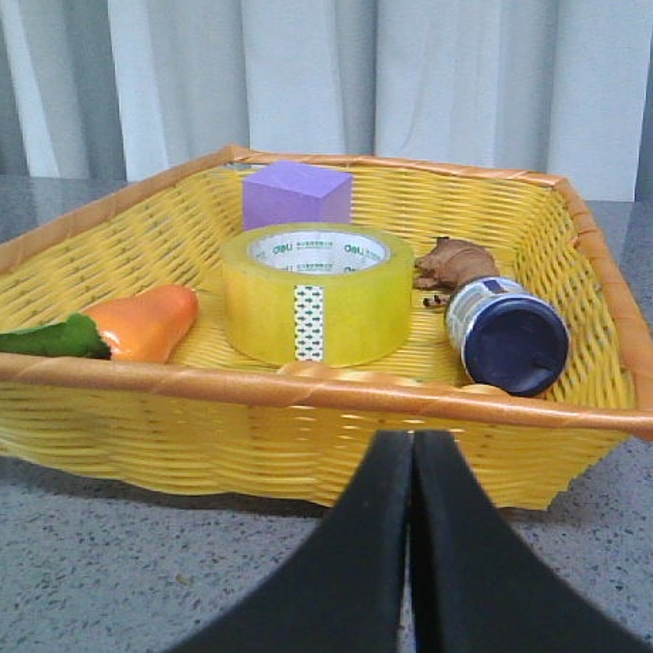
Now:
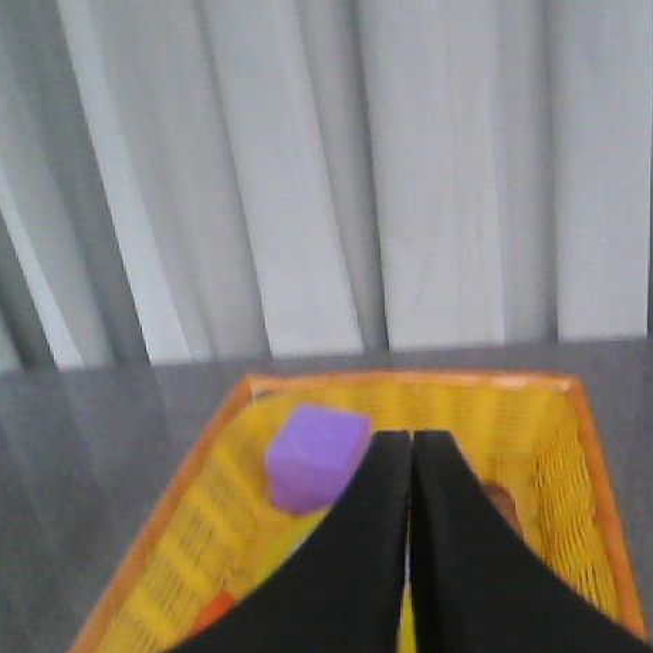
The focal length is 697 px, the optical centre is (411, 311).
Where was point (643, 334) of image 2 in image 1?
[631, 198]
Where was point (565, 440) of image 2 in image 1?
[550, 216]
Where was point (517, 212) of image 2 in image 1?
[518, 54]
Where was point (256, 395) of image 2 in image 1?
[237, 159]
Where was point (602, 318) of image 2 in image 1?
[592, 179]
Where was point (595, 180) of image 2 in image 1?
[599, 18]
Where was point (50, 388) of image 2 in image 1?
[19, 184]
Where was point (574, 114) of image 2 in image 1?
out of view
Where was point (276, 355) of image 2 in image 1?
hidden
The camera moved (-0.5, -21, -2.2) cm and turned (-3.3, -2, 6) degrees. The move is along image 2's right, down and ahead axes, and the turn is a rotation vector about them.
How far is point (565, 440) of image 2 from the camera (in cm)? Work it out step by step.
Same point in image 1: (550, 216)
Lens distortion: small
Corrected for the turn = (550, 216) rotated by (3.3, 2, -6) degrees = (564, 158)
Parallax in y = 158 - 440 = -282 px
Pixels from centre = 158 - 311 = -153 px
Depth = (focal length × move down - pixels from centre × move ahead) / parallax = (697 × (-21) - (-153) × (-2.2)) / (-282) = (-14637 - 336.6) / (-282) = -14973.6 / (-282) = 53.1 cm
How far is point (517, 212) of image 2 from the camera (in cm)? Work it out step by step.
Same point in image 1: (518, 54)
Lens distortion: small
Corrected for the turn = (518, 54) rotated by (3.3, 2, -6) degrees = (515, -6)
Parallax in y = -6 - 212 = -218 px
Pixels from centre = -6 - 311 = -317 px
Depth = (focal length × move down - pixels from centre × move ahead) / parallax = (697 × (-21) - (-317) × (-2.2)) / (-218) = (-14637 - 697.4) / (-218) = -15334.4 / (-218) = 70.3 cm
